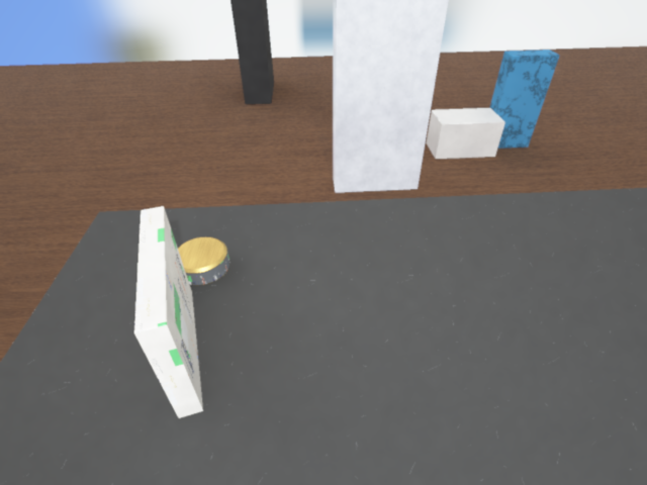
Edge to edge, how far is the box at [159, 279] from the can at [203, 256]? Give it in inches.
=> 0.4
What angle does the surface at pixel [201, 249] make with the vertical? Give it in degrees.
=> 90
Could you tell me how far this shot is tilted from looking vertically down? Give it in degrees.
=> 50
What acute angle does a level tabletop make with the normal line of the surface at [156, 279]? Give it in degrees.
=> 90
